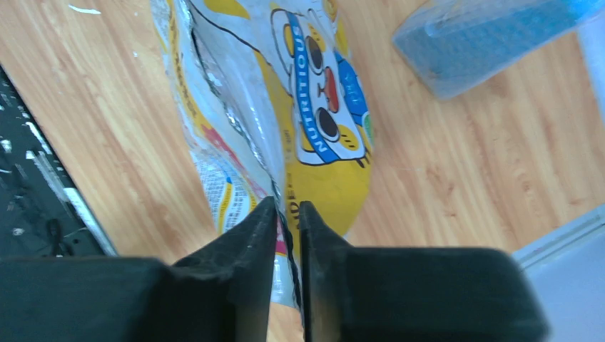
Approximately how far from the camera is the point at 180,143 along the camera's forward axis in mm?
384

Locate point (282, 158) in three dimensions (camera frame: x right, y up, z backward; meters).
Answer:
(-0.008, 0.005, -0.138)

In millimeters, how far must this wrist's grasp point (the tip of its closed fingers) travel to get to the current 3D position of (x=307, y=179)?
33

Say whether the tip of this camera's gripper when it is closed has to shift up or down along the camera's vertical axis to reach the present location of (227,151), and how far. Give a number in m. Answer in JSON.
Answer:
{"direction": "up", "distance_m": 0.028}

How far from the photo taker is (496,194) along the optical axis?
451 millimetres

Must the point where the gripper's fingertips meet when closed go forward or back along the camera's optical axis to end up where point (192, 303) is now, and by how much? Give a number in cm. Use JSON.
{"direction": "back", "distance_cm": 10.3}

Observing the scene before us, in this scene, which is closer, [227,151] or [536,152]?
[227,151]

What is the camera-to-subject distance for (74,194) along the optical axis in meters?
0.375

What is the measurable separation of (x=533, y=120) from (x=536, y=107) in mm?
18

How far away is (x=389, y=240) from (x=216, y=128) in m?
0.350

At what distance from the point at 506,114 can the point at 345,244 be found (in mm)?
463

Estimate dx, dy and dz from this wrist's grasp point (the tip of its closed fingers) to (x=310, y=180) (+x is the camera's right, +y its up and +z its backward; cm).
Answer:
(1.2, 1.1, -3.1)

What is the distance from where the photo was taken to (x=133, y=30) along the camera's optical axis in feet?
1.191

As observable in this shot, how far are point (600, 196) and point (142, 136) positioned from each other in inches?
26.70

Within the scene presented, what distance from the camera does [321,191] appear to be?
0.604 feet

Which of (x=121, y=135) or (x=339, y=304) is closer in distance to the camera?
(x=339, y=304)

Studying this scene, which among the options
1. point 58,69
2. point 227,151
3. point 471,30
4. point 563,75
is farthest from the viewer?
point 563,75

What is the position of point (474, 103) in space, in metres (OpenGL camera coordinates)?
(0.248, 0.094, -0.431)

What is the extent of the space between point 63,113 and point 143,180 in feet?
0.392

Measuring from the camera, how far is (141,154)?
1.245ft

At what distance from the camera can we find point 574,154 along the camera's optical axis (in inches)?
18.18

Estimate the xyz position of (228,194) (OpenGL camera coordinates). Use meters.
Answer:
(-0.052, -0.019, -0.224)

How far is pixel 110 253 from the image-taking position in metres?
0.387

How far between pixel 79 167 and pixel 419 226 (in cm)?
45.6

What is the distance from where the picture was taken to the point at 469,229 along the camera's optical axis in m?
0.451

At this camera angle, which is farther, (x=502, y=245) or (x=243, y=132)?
(x=502, y=245)

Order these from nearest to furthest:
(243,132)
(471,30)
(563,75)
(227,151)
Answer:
(243,132) < (227,151) < (471,30) < (563,75)
